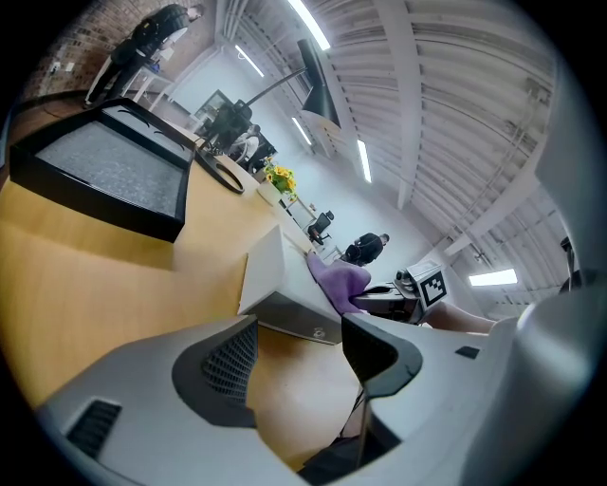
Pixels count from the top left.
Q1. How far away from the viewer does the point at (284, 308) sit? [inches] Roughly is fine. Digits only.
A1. 6

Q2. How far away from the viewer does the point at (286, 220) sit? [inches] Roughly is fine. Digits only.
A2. 30

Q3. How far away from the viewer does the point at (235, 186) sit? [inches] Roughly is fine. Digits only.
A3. 18

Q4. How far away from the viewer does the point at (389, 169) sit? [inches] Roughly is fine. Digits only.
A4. 117

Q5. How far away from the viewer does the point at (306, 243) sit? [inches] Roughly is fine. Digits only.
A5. 31

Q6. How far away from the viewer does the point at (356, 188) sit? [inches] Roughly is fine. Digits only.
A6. 159

